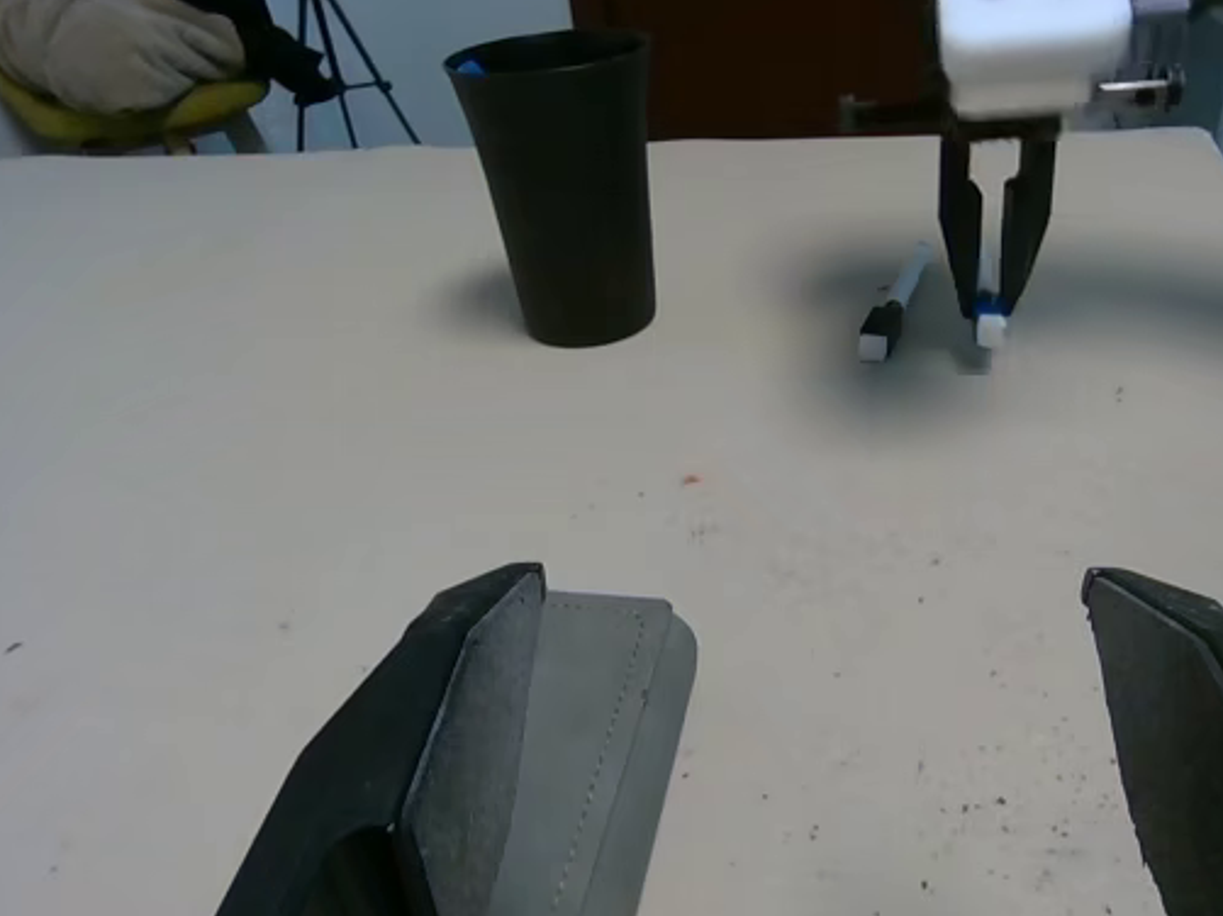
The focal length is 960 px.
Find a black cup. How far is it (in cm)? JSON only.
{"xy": [554, 103], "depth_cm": 34.3}
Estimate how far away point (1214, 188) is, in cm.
50.1
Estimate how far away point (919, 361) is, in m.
0.38
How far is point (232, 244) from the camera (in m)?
0.56
